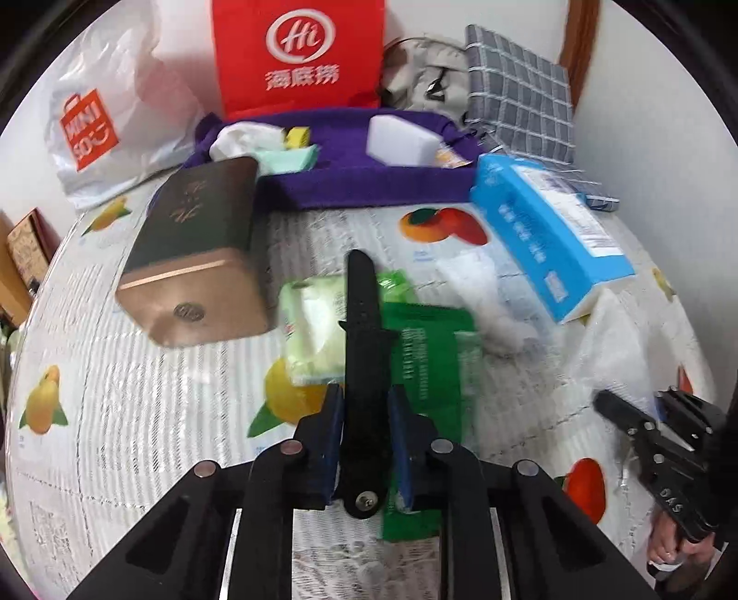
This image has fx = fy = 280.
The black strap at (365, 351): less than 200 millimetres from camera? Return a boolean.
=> true
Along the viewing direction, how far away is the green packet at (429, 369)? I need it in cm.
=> 13.3 centimetres
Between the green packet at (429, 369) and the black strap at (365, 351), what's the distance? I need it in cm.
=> 3.3 centimetres
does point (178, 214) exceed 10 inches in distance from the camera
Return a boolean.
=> false
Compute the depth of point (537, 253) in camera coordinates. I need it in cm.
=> 18.8 centimetres
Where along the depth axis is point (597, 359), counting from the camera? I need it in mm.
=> 130 millimetres
